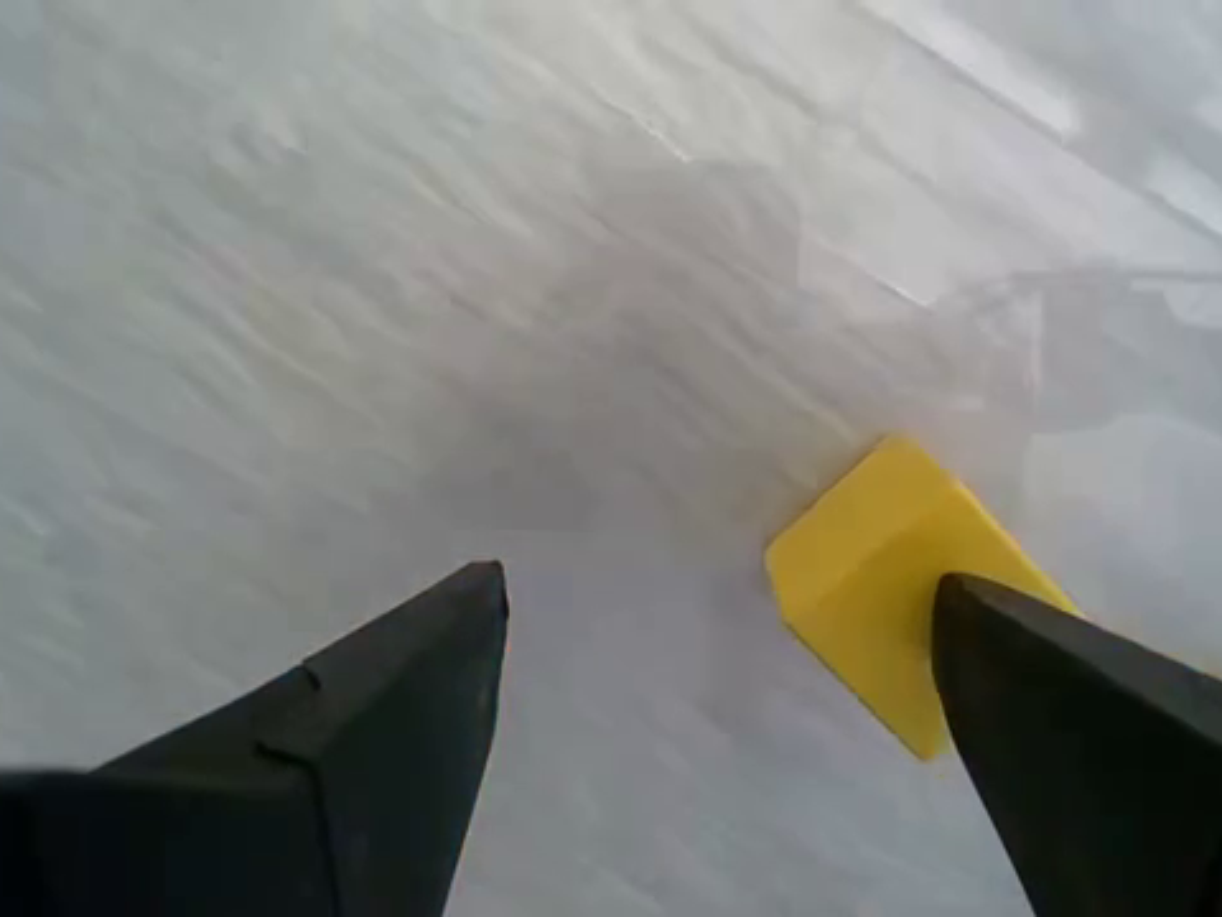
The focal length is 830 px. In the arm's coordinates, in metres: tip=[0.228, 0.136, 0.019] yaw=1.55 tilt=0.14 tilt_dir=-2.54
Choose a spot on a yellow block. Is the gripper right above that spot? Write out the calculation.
Yellow block: pixel (897, 607)
Spot straight below the gripper: (730, 533)
Error right in the image ≈ 0.021 m
Error up in the image ≈ 0.000 m
Image right, in the arm's axes = (cos(yaw), sin(yaw)) = (cos(1.55), sin(1.55)) = (0.021, 1.000)
Image up, in the arm's axes = (-sin(yaw), cos(yaw)) = (-1.000, 0.021)
Move = error right * image right + error up * image up = 0.021 * (0.021, 1.000) + 0.000 * (-1.000, 0.021) = (0.000, 0.021) m
Target = tip + move = (0.228, 0.136) + (0.000, 0.021) = (0.228, 0.157) m
Distance to move = sqrt(0.000^2 + 0.021^2) = 0.021 m
Lined up (within 0.02 m)? 0.021 >= 0.02, so no
